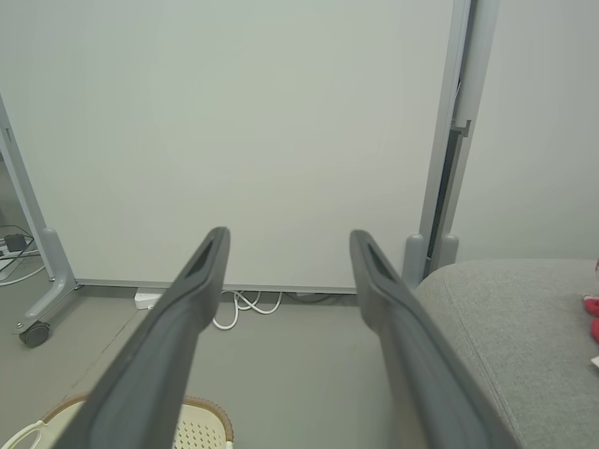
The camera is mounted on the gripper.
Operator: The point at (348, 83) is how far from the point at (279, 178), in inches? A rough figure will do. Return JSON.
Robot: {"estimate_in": 10}
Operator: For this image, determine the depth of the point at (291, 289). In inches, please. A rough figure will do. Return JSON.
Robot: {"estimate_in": 33}
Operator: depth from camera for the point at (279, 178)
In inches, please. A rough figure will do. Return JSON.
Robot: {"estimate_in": 27}
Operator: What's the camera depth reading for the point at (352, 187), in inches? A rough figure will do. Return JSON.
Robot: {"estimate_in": 27}
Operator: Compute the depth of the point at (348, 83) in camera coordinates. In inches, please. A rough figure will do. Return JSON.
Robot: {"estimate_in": 24}
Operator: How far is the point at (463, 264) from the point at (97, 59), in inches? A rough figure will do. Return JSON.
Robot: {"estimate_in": 31}
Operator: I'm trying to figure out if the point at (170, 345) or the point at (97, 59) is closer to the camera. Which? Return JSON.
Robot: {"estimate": "point at (170, 345)"}
